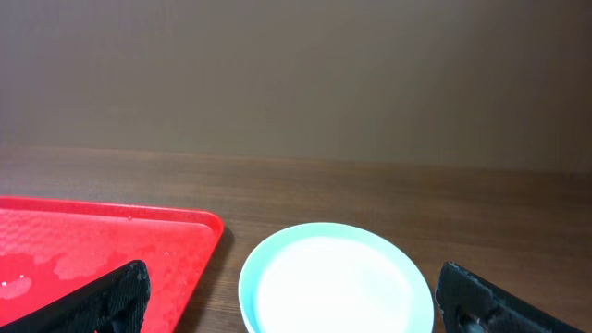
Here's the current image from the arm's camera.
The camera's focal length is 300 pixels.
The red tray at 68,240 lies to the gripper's left.
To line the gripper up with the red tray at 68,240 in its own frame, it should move 29.1cm to the left and 17.6cm down.
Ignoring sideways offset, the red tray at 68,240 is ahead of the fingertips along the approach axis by 23.5cm.
